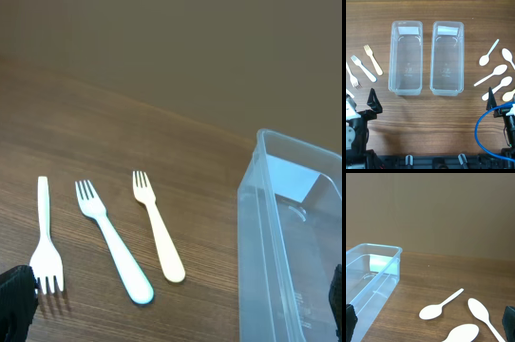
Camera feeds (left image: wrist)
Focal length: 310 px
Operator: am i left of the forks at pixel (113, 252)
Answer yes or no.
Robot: No.
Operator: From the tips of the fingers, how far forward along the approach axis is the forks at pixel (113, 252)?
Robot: 161 millimeters.
